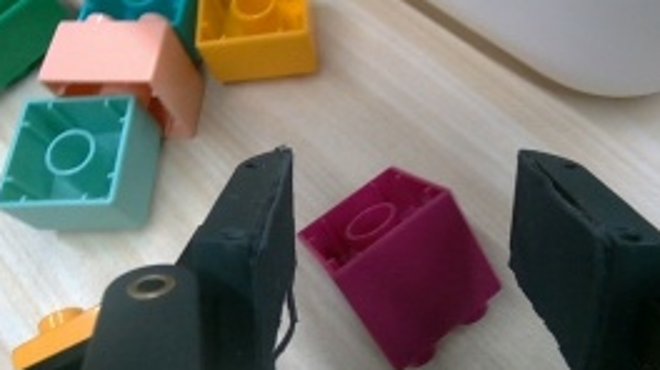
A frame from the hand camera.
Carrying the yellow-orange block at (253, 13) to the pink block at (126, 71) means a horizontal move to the left in the frame.
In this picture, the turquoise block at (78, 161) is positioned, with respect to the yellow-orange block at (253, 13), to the left.
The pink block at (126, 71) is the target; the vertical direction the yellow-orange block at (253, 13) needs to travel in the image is down.
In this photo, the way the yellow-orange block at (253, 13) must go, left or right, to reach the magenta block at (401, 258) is right.
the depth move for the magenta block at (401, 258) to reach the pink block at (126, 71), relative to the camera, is farther
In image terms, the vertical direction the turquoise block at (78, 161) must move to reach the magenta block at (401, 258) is down.
